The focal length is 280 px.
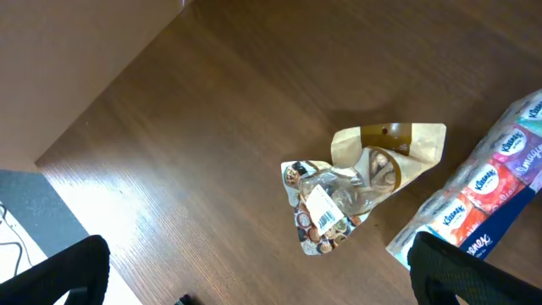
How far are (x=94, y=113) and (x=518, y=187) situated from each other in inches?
24.59

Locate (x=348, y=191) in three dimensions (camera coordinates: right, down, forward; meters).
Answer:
(0.095, 0.047, 0.340)

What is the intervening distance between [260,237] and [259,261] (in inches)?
1.30

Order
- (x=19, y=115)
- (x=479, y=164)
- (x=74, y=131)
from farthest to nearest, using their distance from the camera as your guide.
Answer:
(x=74, y=131) → (x=19, y=115) → (x=479, y=164)

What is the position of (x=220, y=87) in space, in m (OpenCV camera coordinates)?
(-0.084, -0.107, 0.452)

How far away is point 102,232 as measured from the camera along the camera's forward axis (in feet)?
1.43

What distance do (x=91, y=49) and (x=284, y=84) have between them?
0.992ft

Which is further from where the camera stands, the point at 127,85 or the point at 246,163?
the point at 127,85

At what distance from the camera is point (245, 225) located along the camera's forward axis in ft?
1.33

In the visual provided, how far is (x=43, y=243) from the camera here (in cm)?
44.9

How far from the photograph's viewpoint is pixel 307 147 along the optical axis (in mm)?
413

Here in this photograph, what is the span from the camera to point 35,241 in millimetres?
452

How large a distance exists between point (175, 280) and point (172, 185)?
0.14m

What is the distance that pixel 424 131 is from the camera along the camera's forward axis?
0.34 metres

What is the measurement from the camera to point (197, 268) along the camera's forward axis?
0.40m

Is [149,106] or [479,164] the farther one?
[149,106]

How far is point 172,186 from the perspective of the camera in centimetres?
43.3
